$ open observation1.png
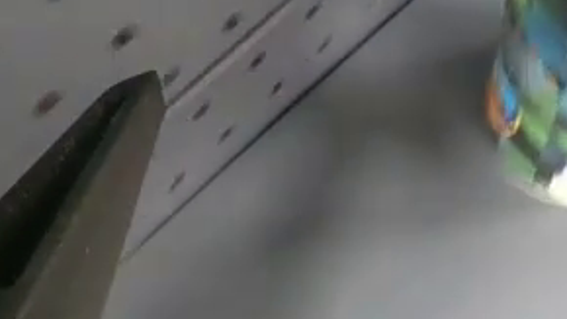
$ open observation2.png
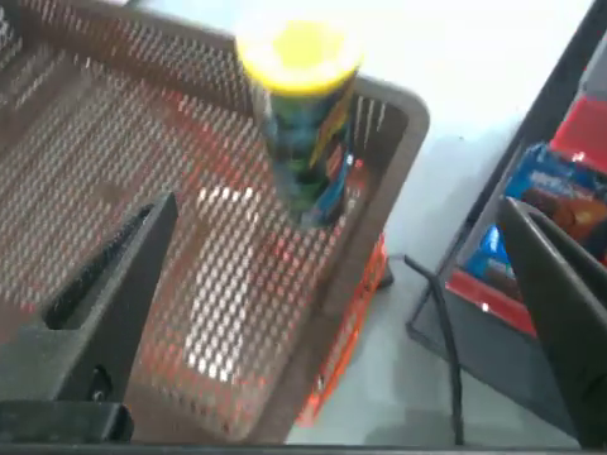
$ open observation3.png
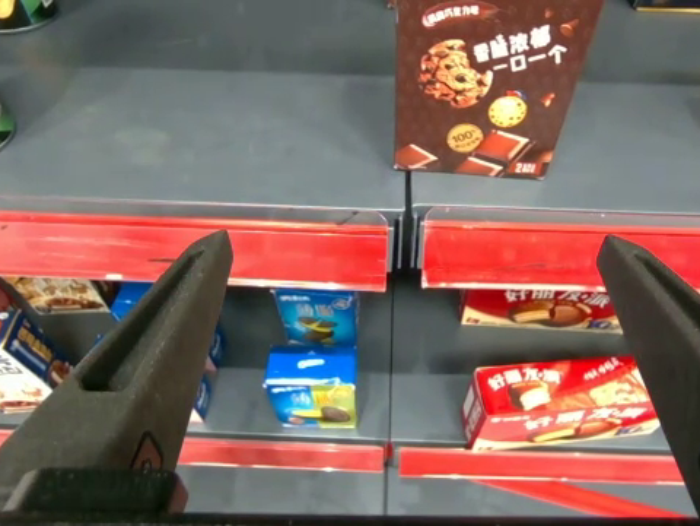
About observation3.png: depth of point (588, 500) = 77.7 cm
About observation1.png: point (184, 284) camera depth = 24.6 cm
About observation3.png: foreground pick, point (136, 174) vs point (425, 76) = point (425, 76)
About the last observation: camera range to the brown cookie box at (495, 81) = 24.6 cm
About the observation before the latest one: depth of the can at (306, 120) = 23.5 cm
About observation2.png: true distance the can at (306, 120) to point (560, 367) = 17.5 cm
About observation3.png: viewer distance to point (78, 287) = 64.7 cm
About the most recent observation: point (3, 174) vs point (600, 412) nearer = point (3, 174)
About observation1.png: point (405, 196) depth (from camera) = 23.7 cm
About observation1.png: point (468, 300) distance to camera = 22.1 cm
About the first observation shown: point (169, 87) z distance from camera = 18.3 cm
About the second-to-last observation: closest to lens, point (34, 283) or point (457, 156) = point (34, 283)
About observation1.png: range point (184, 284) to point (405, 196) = 8.7 cm
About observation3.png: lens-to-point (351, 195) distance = 28.7 cm
